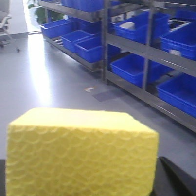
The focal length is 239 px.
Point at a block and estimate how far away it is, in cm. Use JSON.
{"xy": [80, 170], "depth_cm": 8.3}
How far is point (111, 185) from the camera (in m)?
0.085
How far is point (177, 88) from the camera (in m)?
2.060
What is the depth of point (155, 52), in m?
1.888
